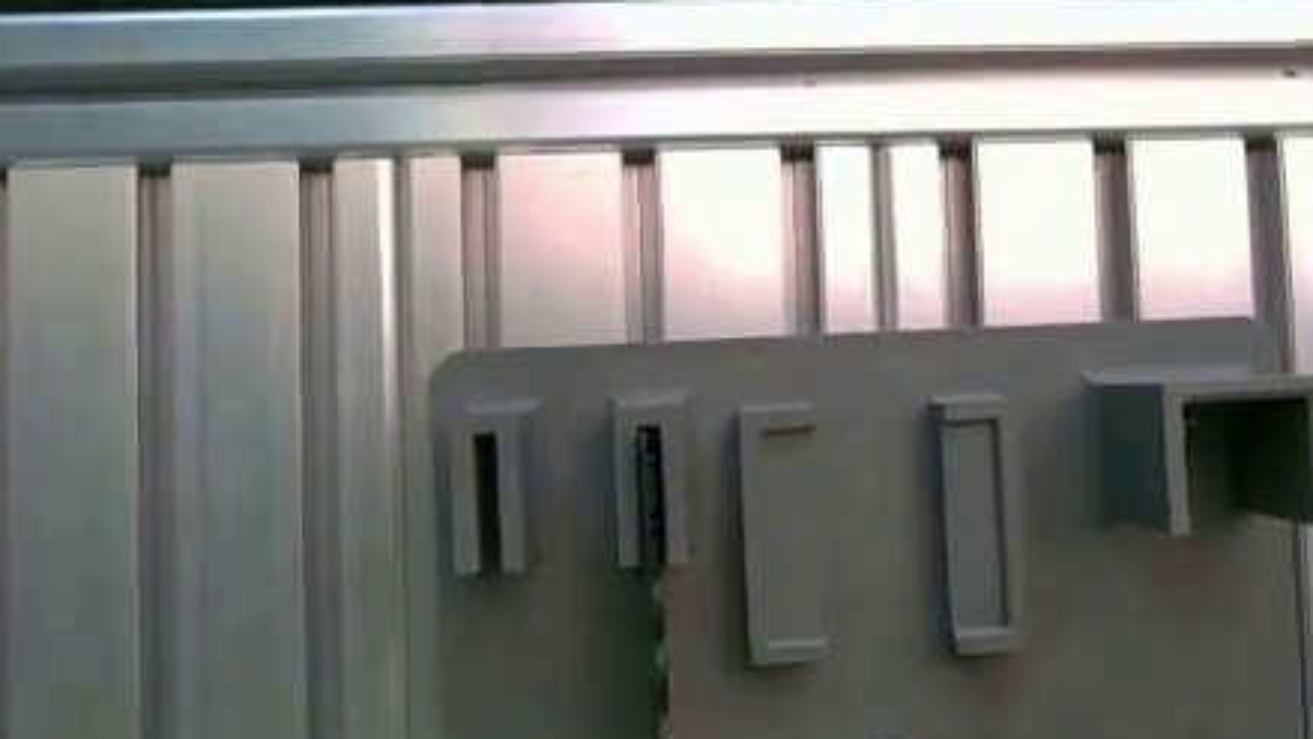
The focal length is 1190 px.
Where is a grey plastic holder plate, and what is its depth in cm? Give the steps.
Location: (895, 554)
Edge pixels: (446, 690), (1300, 654)
Apparent span = sqrt((1300 - 446)^2 + (690 - 654)^2) = 855 px
Real span ≈ 20.7 cm
Depth = focal length * real span / apparent span = 1190 * 20.7 / 855 = 28.8 cm
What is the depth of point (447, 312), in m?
0.288
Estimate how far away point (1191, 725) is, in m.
0.285
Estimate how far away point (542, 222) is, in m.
0.291
